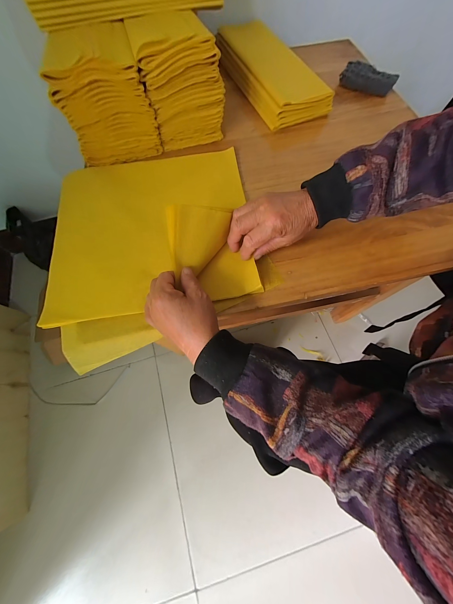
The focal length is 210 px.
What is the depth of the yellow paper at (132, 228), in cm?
31.7
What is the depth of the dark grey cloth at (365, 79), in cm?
46.2
